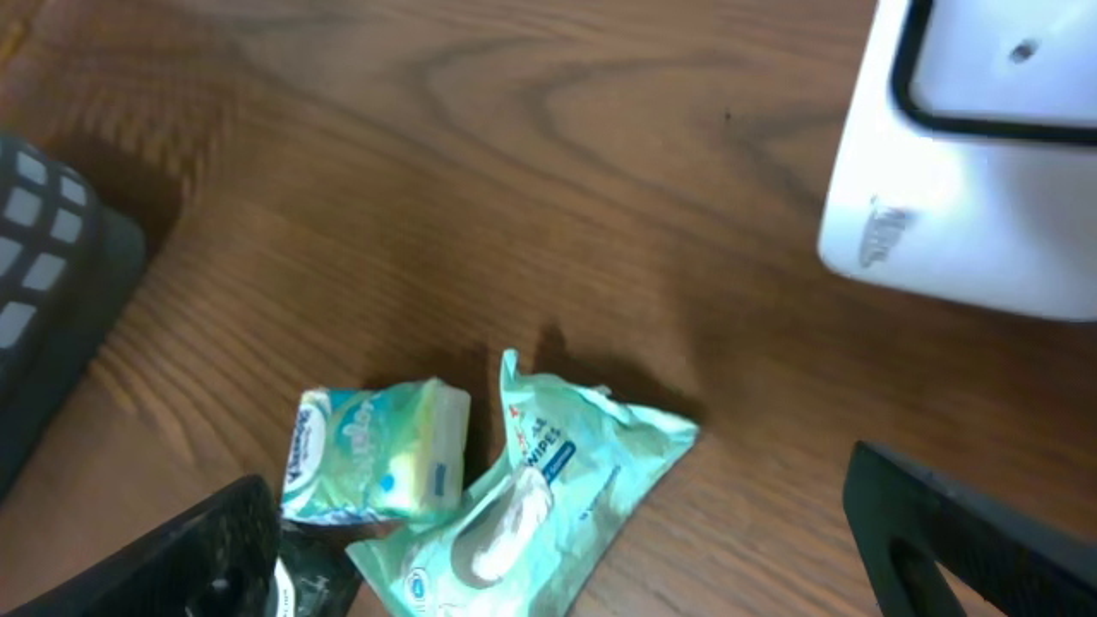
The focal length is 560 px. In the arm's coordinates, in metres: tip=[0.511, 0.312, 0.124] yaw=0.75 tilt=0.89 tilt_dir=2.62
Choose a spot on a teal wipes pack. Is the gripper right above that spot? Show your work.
Teal wipes pack: pixel (549, 489)
Spot straight below the gripper: (660, 530)
Offset right in the picture ≈ -0.028 m
Offset up in the picture ≈ 0.011 m
Picture right, in the arm's axes = (cos(yaw), sin(yaw)) = (cos(0.75), sin(0.75)) = (0.732, 0.682)
Picture up, in the arm's axes = (-sin(yaw), cos(yaw)) = (-0.682, 0.732)
Move = offset right × picture right + offset up × picture up = -0.028 × (0.732, 0.682) + 0.011 × (-0.682, 0.732) = (-0.028, -0.011) m
Goal = tip + move = (0.511, 0.312) + (-0.028, -0.011) = (0.483, 0.301) m
Length of the move = √((-0.028)² + (-0.011)²) = 0.030 m
Lined up (within 0.02 m)? 0.030 ≥ 0.02, so no
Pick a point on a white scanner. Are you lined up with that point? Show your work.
White scanner: pixel (977, 155)
Spot straight below the gripper: (660, 530)
Offset right in the picture ≈ 0.102 m
Offset up in the picture ≈ 0.091 m
Picture right, in the arm's axes = (cos(yaw), sin(yaw)) = (cos(0.75), sin(0.75)) = (0.732, 0.682)
Picture up, in the arm's axes = (-sin(yaw), cos(yaw)) = (-0.682, 0.732)
Move = offset right × picture right + offset up × picture up = 0.102 × (0.732, 0.682) + 0.091 × (-0.682, 0.732) = (0.013, 0.136) m
Goal = tip + move = (0.511, 0.312) + (0.013, 0.136) = (0.524, 0.448) m
Length of the move = √(0.013² + 0.136²) = 0.137 m
Lined up (within 0.02 m)? 0.137 ≥ 0.02, so no
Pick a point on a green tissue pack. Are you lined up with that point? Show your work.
Green tissue pack: pixel (377, 449)
Spot straight below the gripper: (660, 530)
Offset right in the picture ≈ -0.101 m
Offset up in the picture ≈ 0.028 m
Picture right, in the arm's axes = (cos(yaw), sin(yaw)) = (cos(0.75), sin(0.75)) = (0.732, 0.682)
Picture up, in the arm's axes = (-sin(yaw), cos(yaw)) = (-0.682, 0.732)
Move = offset right × picture right + offset up × picture up = -0.101 × (0.732, 0.682) + 0.028 × (-0.682, 0.732) = (-0.093, -0.048) m
Goal = tip + move = (0.511, 0.312) + (-0.093, -0.048) = (0.418, 0.264) m
Length of the move = √((-0.093)² + (-0.048)²) = 0.105 m
Lined up (within 0.02 m)? 0.105 ≥ 0.02, so no
